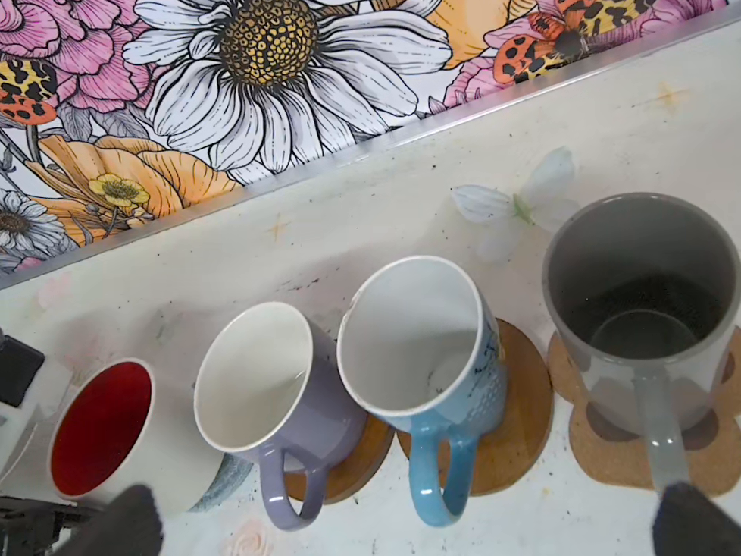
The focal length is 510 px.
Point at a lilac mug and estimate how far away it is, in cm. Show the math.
Position in the image: (292, 436)
Endpoints: (221, 331), (331, 467)
Apparent size = sqrt((331 - 221)**2 + (467 - 331)**2) = 175 px
Physical size ~ 11.0 cm
Distance = focal length * physical size / apparent size = 510 * 11.0 / 175 = 32.1 cm
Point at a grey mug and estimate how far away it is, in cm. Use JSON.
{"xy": [641, 265], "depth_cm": 27.9}
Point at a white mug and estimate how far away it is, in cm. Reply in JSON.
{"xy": [105, 449], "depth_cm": 37.5}
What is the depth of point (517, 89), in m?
0.498
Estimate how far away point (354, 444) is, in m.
0.353
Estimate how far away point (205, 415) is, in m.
0.315
